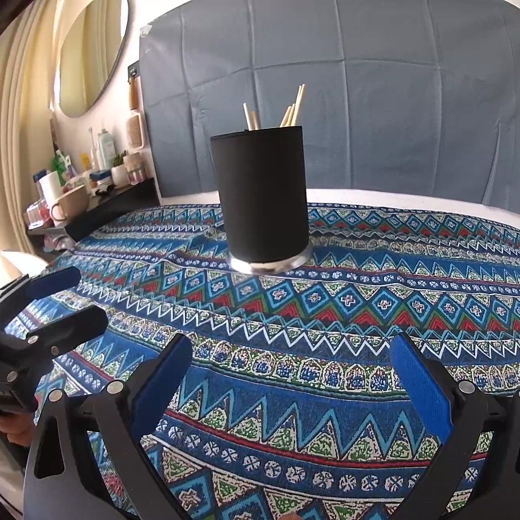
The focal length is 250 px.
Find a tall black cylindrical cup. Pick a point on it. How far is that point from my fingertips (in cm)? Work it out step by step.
Where the fingertips would meet: pixel (290, 334), depth ≈ 12.9 cm
Tall black cylindrical cup: pixel (258, 167), depth ≈ 23.5 cm
Forward = object depth − fingertip depth = 23.5 − 12.9 = 10.6 cm
Right of the fingertips ≈ -3.1 cm
Down from the fingertips ≈ -13.8 cm
Straight-line distance = √(forward² + right² + down²) = √(10.6² + (-3.1)² + (-13.8)²) = 17.7 cm
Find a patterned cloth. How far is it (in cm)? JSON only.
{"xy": [291, 412], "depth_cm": 14.9}
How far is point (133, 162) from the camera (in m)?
0.607
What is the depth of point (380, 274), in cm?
27.7
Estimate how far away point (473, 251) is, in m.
0.303
